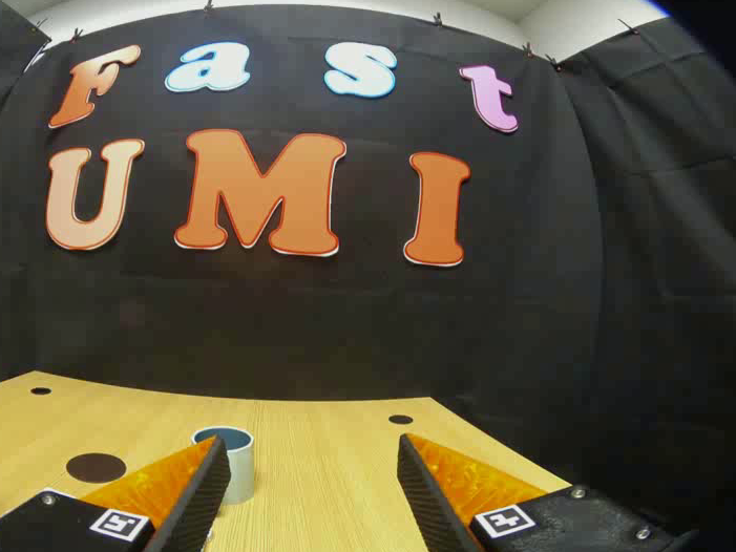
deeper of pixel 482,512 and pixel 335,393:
Pixel 335,393
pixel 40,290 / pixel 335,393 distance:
0.818 m
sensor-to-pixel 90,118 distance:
0.533 m
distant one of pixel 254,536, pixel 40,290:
Pixel 40,290
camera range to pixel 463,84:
0.774 m
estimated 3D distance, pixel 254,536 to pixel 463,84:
1.134 m
